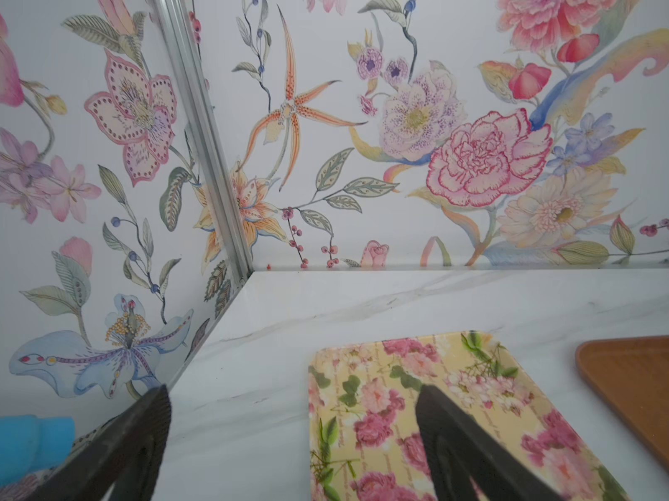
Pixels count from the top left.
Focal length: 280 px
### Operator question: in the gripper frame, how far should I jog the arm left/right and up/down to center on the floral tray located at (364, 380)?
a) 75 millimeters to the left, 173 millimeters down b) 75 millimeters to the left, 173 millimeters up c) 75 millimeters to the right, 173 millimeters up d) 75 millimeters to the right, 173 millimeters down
d) 75 millimeters to the right, 173 millimeters down

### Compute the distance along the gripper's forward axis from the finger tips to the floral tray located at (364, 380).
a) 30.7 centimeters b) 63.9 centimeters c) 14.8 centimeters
c) 14.8 centimeters

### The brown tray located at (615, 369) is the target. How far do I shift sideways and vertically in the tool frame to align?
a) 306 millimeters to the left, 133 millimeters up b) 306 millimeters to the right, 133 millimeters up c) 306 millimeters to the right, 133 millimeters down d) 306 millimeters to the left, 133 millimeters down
c) 306 millimeters to the right, 133 millimeters down

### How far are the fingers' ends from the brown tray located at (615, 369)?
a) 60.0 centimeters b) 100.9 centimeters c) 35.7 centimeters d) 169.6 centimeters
c) 35.7 centimeters

